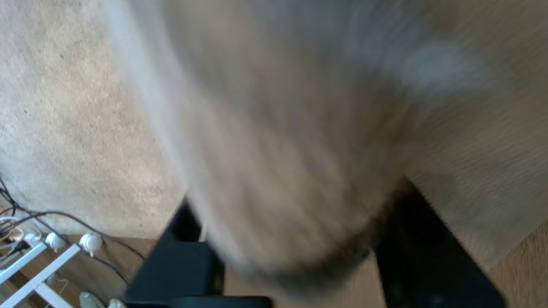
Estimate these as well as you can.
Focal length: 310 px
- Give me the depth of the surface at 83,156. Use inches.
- 22.7in
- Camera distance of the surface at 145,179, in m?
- 0.532m
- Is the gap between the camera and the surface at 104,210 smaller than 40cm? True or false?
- false
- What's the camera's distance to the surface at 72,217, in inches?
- 31.1in
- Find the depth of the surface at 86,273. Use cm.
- 105.6cm
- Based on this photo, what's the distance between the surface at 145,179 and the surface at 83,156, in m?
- 0.149m
